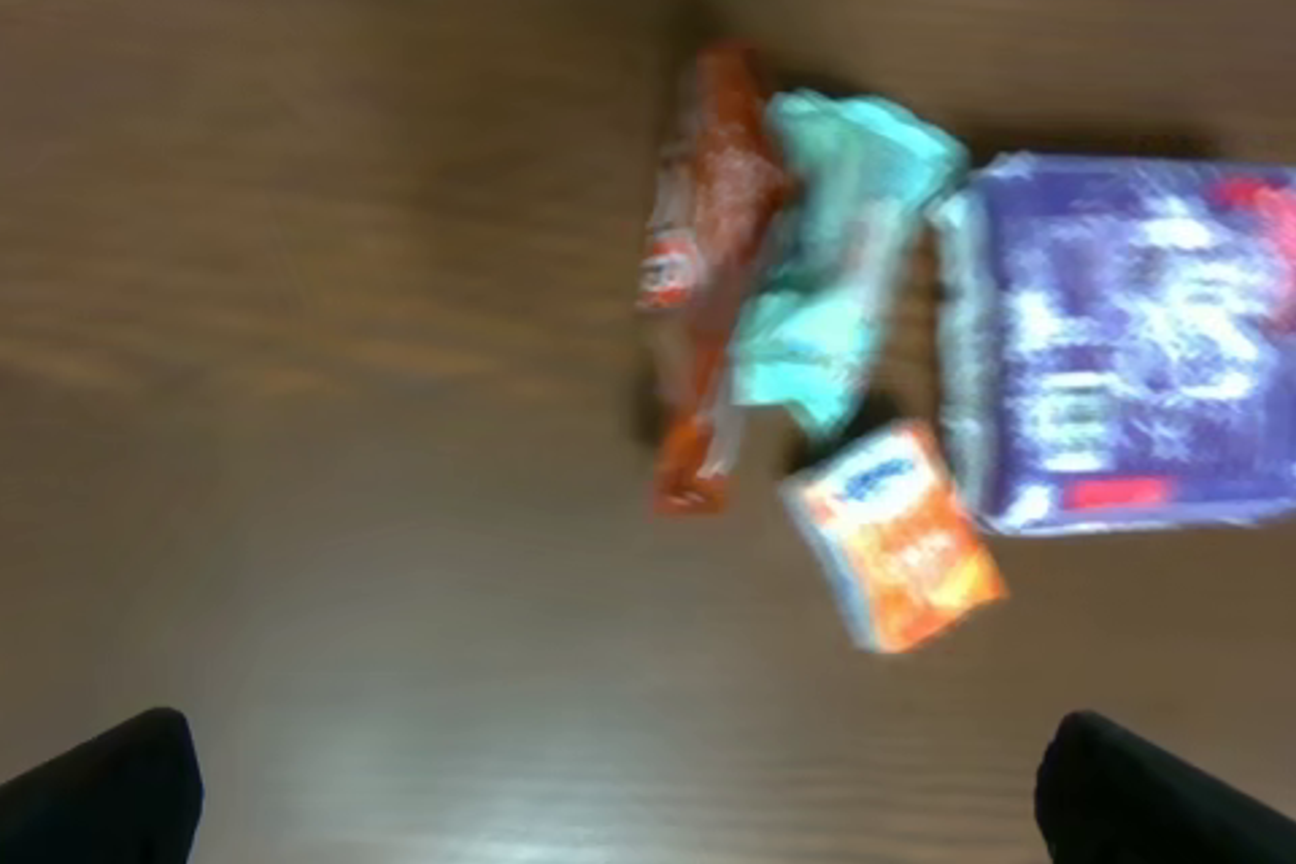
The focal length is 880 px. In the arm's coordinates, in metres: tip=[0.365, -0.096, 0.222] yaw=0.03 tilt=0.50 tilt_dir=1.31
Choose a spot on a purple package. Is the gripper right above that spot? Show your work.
Purple package: pixel (1140, 271)
Spot straight below the gripper: (515, 554)
Gap right in the image ≈ 0.202 m
Gap up in the image ≈ 0.100 m
Image right, in the arm's axes = (cos(yaw), sin(yaw)) = (cos(0.03), sin(0.03)) = (1.000, 0.030)
Image up, in the arm's axes = (-sin(yaw), cos(yaw)) = (-0.030, 1.000)
Move = gap right × image right + gap up × image up = 0.202 × (1.000, 0.030) + 0.100 × (-0.030, 1.000) = (0.199, 0.106) m
Target = tip + move = (0.365, -0.096) + (0.199, 0.106) = (0.564, 0.010) m
Length of the move = √(0.199² + 0.106²) = 0.225 m
Lined up (within 0.02 m)? 0.225 ≥ 0.02, so no
